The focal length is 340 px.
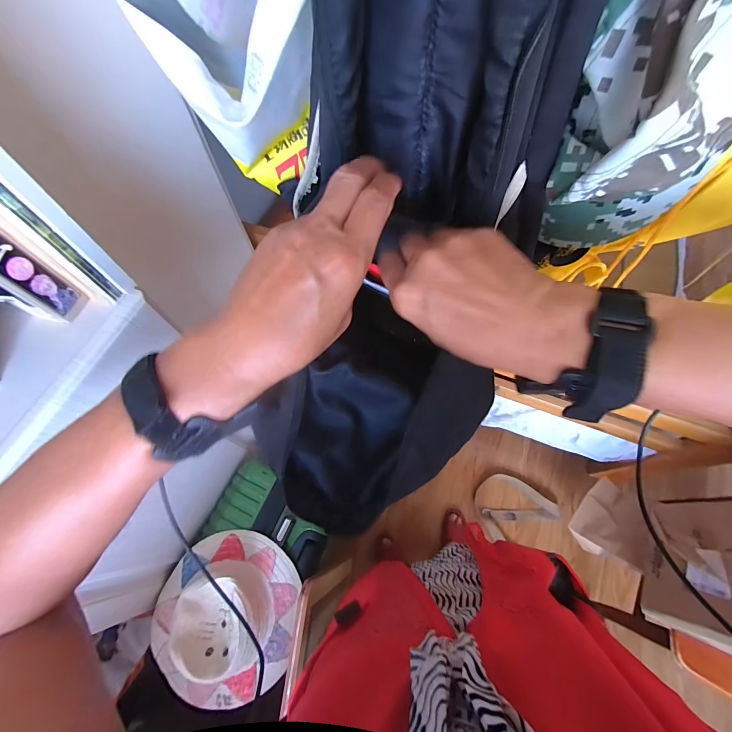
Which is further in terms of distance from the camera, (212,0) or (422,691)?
(212,0)

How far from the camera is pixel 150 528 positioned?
0.59 metres

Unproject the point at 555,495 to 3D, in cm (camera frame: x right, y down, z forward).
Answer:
(71.9, 49.1, 127.7)

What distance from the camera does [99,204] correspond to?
0.42m

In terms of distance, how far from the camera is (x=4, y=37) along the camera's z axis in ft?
1.02

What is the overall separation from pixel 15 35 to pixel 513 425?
1263 mm

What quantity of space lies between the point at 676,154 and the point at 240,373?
0.830 ft

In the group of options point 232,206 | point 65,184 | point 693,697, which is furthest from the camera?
point 693,697

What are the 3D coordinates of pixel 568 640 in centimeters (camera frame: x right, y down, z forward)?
(15.7, 21.4, 26.2)

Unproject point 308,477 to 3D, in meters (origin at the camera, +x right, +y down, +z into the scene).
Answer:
(-0.048, 0.092, 0.278)

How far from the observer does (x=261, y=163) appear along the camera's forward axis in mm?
322

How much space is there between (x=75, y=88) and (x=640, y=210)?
0.57m

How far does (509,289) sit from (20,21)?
52.4cm

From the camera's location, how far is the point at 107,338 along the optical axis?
0.38 meters

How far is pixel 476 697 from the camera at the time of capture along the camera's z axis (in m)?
0.19

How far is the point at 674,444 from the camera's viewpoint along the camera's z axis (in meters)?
0.92

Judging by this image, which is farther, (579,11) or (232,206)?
(232,206)

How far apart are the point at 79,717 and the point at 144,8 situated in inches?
15.46

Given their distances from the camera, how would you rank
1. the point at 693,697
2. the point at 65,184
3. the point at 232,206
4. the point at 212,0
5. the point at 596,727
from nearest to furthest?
the point at 596,727 → the point at 212,0 → the point at 65,184 → the point at 232,206 → the point at 693,697

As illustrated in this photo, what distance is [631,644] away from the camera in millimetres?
1121

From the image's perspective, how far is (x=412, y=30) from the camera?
0.630 feet

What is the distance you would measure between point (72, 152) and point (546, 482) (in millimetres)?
1543

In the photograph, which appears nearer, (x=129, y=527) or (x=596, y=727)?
(x=596, y=727)
